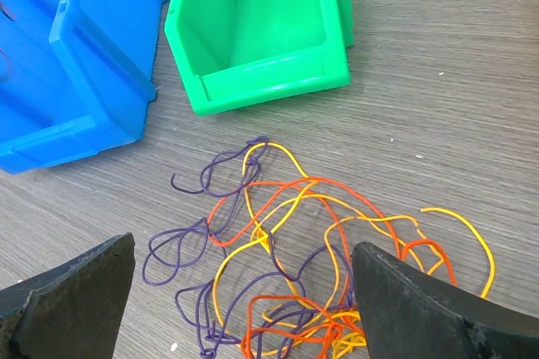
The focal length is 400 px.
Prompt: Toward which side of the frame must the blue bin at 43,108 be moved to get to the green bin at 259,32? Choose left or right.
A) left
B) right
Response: B

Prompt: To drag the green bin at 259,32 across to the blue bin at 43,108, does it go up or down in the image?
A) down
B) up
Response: A

